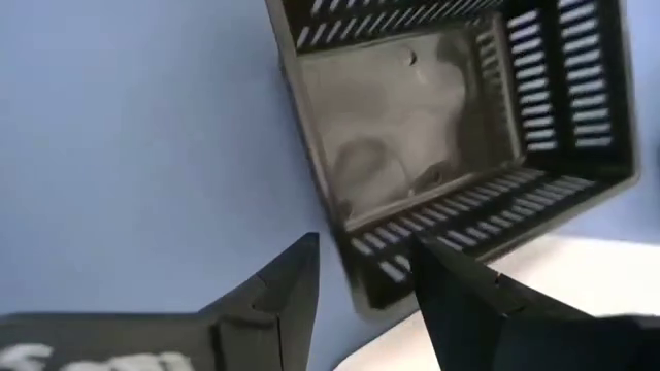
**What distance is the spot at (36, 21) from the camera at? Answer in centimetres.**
12.4 cm

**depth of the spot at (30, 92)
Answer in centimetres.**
12.4 cm

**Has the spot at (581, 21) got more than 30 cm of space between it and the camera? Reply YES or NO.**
NO

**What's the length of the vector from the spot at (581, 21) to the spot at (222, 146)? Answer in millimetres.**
194 mm

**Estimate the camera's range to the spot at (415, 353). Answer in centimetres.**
19.1 cm

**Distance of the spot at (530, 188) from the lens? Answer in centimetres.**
18.1 cm

